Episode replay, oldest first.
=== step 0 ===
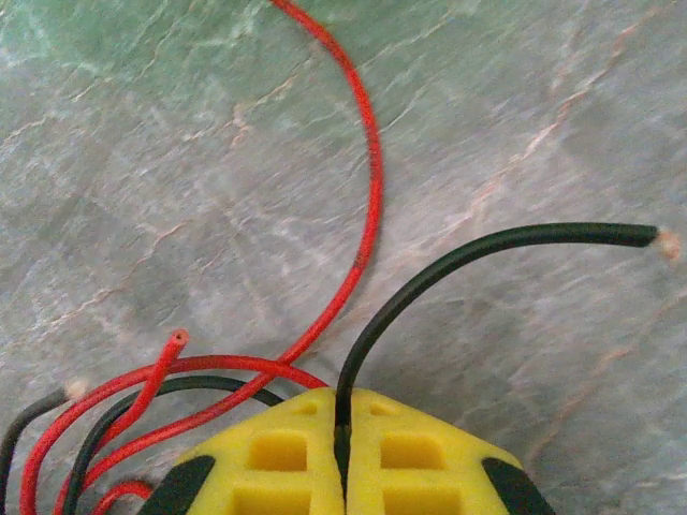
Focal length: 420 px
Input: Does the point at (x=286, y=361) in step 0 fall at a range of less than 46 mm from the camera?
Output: nope
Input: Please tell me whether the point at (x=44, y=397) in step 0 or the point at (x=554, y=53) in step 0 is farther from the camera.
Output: the point at (x=44, y=397) in step 0
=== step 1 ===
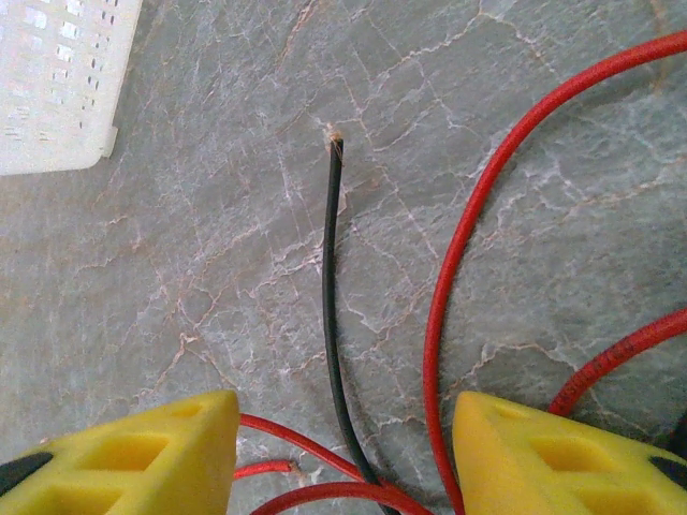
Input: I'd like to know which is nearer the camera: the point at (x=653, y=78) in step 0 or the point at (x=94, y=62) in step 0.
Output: the point at (x=653, y=78) in step 0
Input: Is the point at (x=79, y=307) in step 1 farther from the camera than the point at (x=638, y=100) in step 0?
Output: yep
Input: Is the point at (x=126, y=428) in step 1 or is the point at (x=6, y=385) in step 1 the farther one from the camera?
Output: the point at (x=6, y=385) in step 1
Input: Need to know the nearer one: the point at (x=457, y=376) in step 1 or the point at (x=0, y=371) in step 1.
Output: the point at (x=457, y=376) in step 1
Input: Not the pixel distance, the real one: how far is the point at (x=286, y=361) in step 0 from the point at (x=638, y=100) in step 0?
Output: about 110 mm
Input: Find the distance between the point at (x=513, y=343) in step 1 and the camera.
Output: about 91 mm
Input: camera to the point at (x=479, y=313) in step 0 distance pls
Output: about 104 mm
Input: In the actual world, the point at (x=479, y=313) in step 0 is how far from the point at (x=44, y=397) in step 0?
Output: about 138 mm
